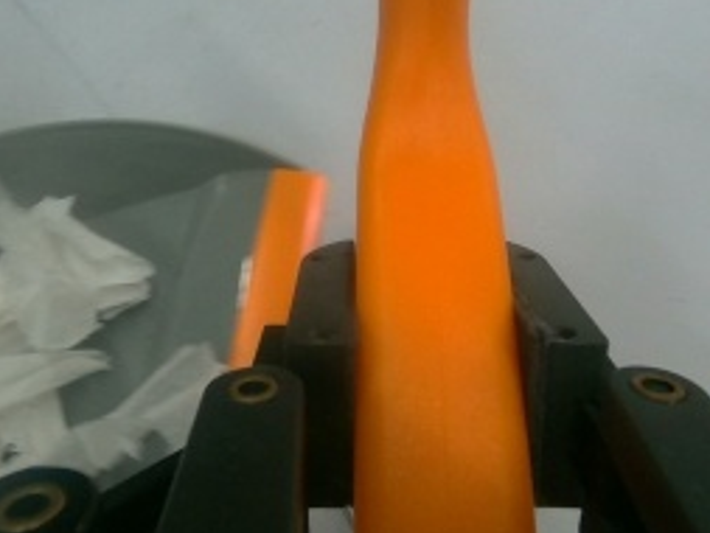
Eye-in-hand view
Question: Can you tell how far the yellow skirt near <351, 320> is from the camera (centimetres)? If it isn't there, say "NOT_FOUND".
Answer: NOT_FOUND

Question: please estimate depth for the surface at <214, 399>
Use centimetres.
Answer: 7.0 centimetres

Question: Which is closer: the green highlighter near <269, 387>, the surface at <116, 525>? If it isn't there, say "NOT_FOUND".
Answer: NOT_FOUND

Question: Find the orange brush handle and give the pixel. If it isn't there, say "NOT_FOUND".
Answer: <430, 203>

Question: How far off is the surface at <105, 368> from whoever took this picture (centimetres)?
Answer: 17.9 centimetres

